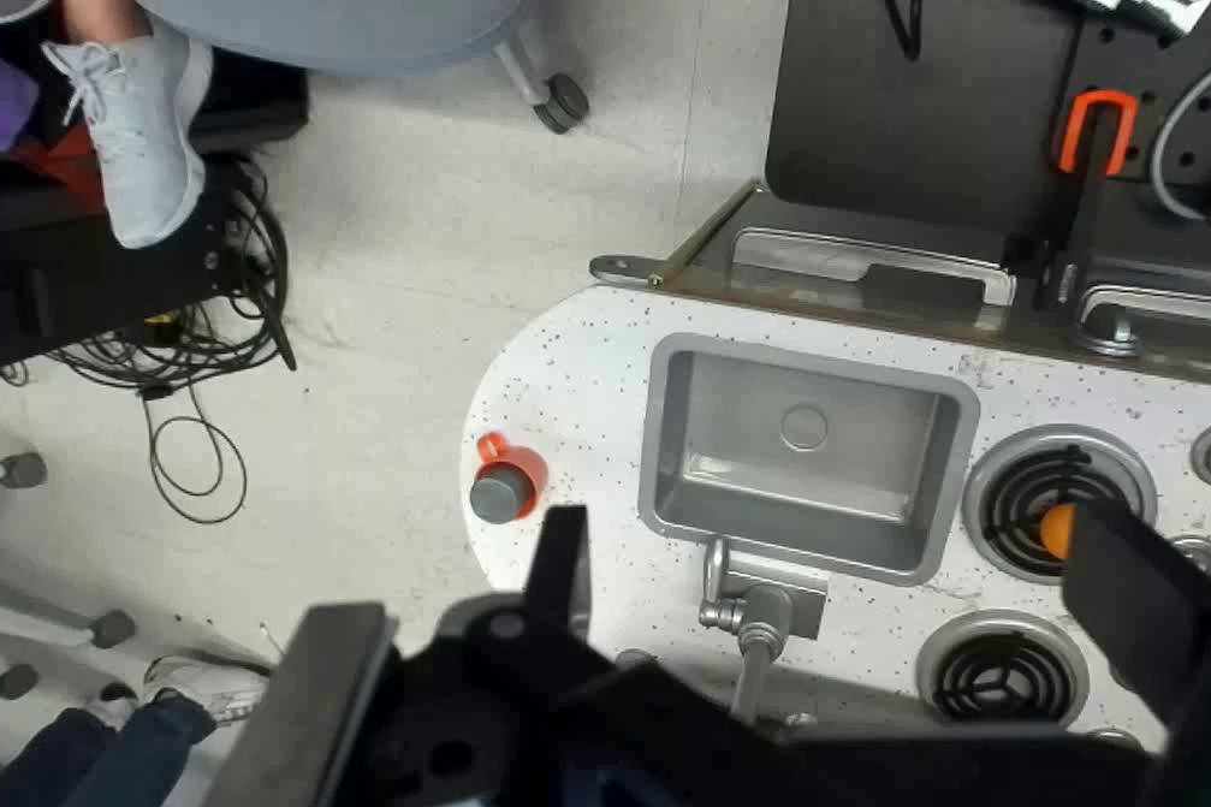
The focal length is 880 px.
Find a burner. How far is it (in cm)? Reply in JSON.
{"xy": [1060, 464], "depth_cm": 64.9}
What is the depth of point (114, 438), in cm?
161.7
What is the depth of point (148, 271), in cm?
118.0
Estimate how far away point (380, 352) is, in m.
1.401
